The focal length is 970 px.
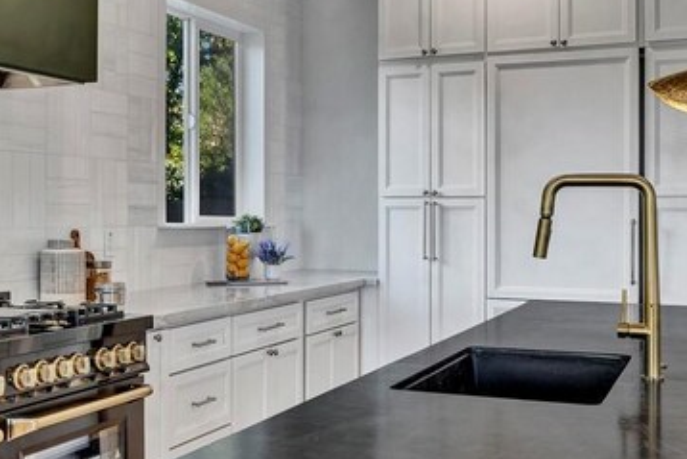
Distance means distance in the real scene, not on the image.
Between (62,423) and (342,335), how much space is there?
7.98 feet

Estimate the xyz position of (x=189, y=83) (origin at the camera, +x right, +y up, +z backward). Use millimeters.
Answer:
(-785, 742, -4850)

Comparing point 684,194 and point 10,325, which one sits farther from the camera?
point 684,194

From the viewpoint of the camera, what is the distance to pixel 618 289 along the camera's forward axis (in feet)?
15.3

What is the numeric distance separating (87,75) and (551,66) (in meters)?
2.48

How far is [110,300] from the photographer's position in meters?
3.40

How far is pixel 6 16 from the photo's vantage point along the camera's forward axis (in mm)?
2751

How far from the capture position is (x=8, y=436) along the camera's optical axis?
2.41 metres

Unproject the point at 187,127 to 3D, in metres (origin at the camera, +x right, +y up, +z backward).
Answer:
(-0.79, 0.52, -4.85)

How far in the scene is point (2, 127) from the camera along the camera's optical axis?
10.7 ft

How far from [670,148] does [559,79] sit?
601 mm

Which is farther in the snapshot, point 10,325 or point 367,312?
point 367,312

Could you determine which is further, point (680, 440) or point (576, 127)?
point (576, 127)

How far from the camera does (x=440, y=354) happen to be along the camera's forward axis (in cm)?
221

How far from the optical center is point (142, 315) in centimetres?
308

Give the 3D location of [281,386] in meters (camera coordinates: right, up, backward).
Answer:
(-0.28, -0.69, -4.26)

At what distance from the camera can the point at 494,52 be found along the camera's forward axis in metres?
4.85

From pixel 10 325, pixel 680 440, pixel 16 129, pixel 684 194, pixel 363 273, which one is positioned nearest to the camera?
pixel 680 440

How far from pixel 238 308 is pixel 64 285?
71 cm

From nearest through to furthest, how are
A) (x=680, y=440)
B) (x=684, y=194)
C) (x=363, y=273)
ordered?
(x=680, y=440)
(x=684, y=194)
(x=363, y=273)

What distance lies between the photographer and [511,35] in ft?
15.8

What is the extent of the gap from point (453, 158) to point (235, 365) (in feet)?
5.61

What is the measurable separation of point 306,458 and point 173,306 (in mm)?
2341
